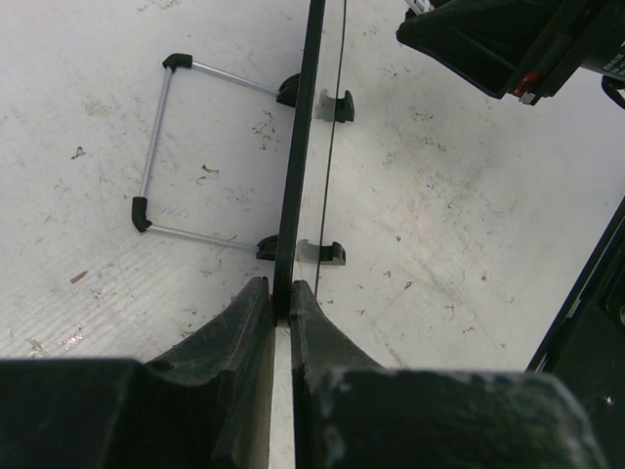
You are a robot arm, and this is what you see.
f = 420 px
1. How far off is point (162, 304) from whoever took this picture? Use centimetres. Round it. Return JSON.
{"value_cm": 30}
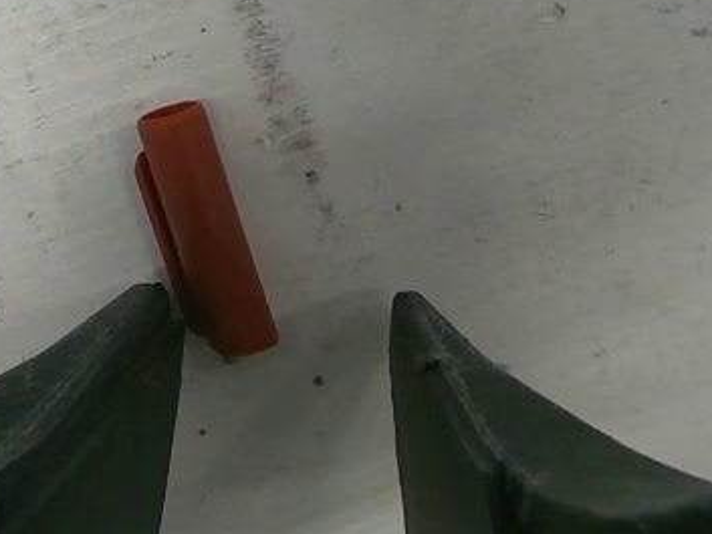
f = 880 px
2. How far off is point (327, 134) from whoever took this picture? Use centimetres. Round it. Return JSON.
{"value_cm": 14}
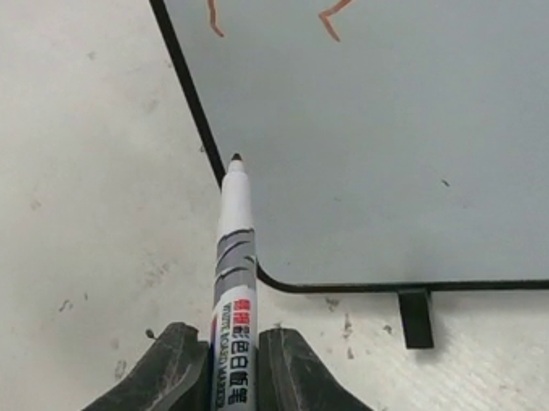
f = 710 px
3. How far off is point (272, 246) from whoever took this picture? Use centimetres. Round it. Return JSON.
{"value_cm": 35}
